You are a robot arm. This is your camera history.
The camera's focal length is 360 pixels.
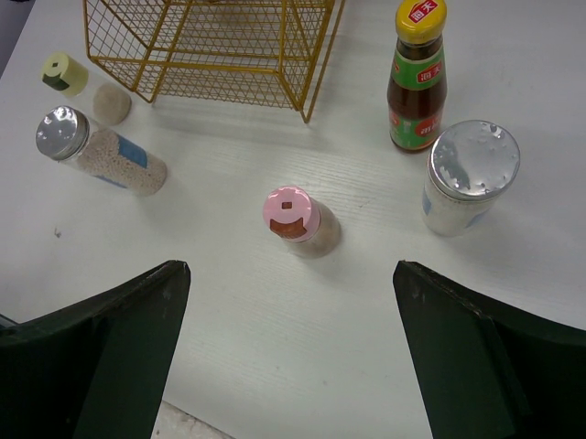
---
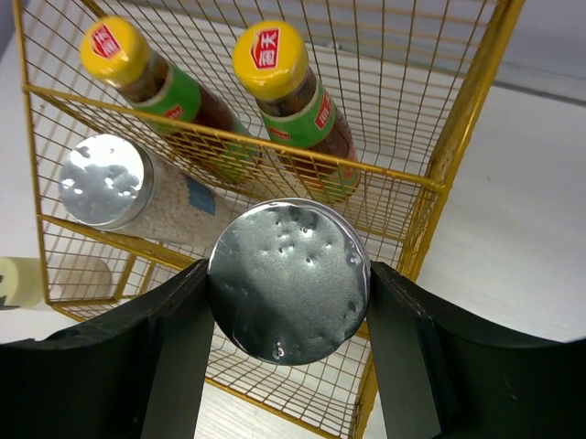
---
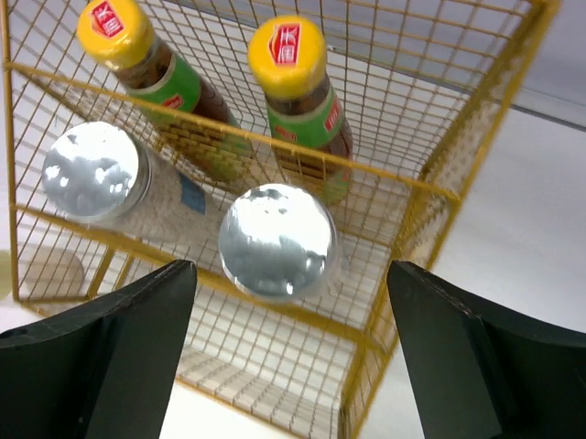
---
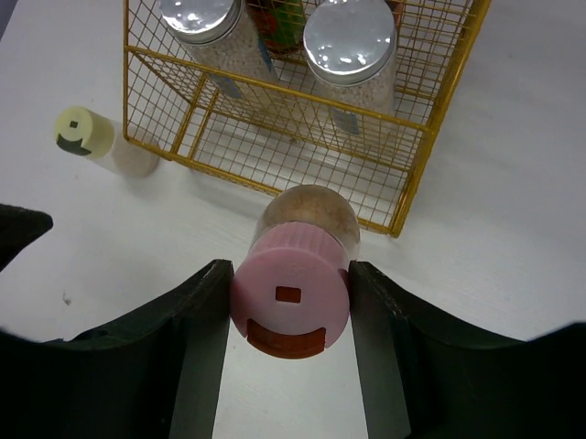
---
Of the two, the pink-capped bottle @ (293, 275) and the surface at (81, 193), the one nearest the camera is the pink-capped bottle @ (293, 275).
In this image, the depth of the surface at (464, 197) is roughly 15 inches.
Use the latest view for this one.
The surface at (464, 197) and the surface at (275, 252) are 12 inches apart.
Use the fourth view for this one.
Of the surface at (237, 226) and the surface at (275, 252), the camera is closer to the surface at (275, 252).
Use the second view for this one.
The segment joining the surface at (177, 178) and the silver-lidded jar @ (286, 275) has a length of 6 inches.
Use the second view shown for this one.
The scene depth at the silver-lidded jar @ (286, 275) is 5 inches.
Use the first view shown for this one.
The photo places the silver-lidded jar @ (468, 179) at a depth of 10 inches.
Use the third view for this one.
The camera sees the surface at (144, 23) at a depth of 6 inches.
